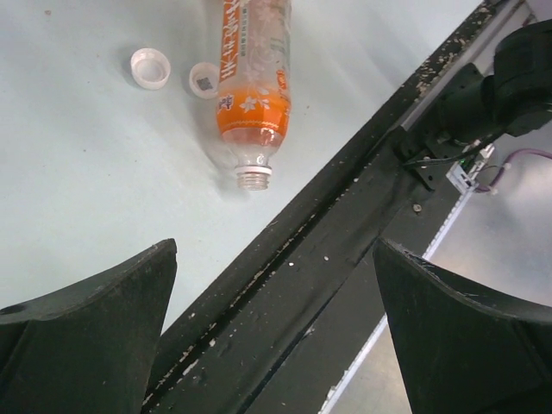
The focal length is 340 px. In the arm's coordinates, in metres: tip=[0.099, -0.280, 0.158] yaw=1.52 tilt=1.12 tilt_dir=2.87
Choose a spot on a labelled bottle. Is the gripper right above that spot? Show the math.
Labelled bottle: at (254, 107)
Where the gripper would land: (205, 262)
Offset right in the picture: about 0.021 m
Offset up in the picture: about 0.116 m
Picture right, in the arm's axes = (cos(yaw), sin(yaw)) = (cos(1.52), sin(1.52)) = (0.051, 0.999)
Picture up, in the arm's axes = (-sin(yaw), cos(yaw)) = (-0.999, 0.051)
Move = offset right * picture right + offset up * picture up = 0.021 * (0.051, 0.999) + 0.116 * (-0.999, 0.051) = (-0.115, 0.027) m
New position = tip + move = (0.099, -0.280) + (-0.115, 0.027) = (-0.016, -0.253) m
Length of the move = sqrt((-0.115)^2 + 0.027^2) = 0.118 m
Lined up (within 0.02 m)? 0.118 >= 0.02, so no
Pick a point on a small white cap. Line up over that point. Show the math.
Small white cap: at (150, 65)
Where the gripper would land: (205, 262)
Offset right in the picture: about -0.055 m
Offset up in the picture: about 0.168 m
Picture right, in the arm's axes = (cos(yaw), sin(yaw)) = (cos(1.52), sin(1.52)) = (0.051, 0.999)
Picture up, in the arm's axes = (-sin(yaw), cos(yaw)) = (-0.999, 0.051)
Move = offset right * picture right + offset up * picture up = -0.055 * (0.051, 0.999) + 0.168 * (-0.999, 0.051) = (-0.171, -0.046) m
New position = tip + move = (0.099, -0.280) + (-0.171, -0.046) = (-0.072, -0.326) m
Length of the move = sqrt((-0.171)^2 + (-0.046)^2) = 0.177 m
Lined up before the move (within 0.02 m)? 0.177 >= 0.02, so no
